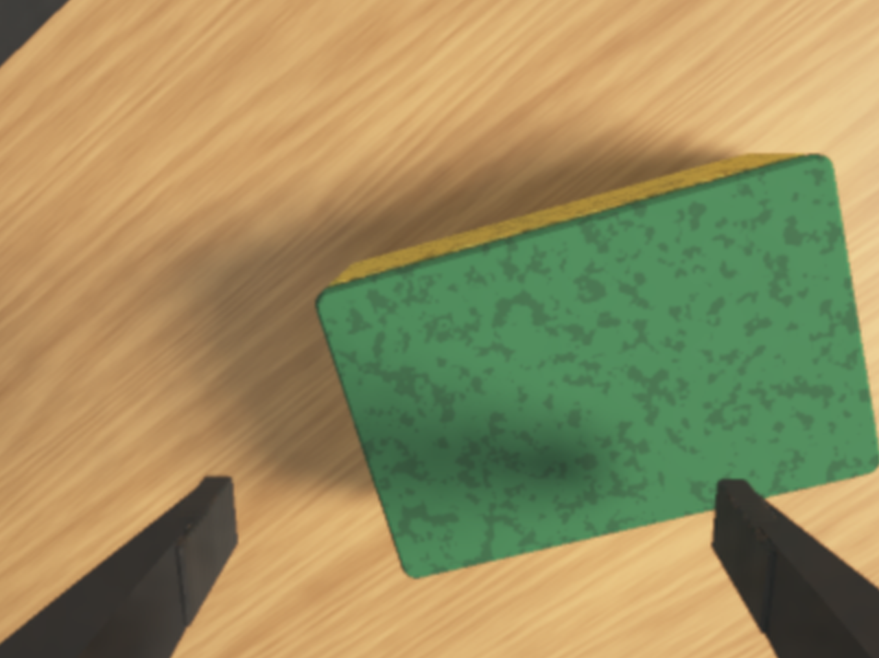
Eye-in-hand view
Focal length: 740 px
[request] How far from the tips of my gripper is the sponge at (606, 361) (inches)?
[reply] The gap is 1.6 inches.
